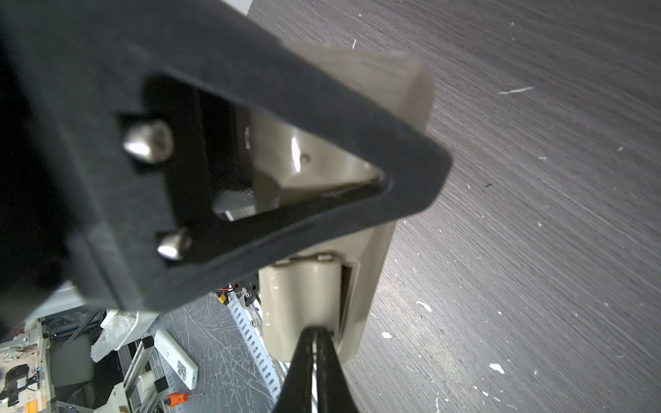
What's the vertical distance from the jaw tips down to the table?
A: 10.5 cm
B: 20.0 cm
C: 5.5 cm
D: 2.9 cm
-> B
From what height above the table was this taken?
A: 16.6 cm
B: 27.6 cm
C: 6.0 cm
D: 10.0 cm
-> B
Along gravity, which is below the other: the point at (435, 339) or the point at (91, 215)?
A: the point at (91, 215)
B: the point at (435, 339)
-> B
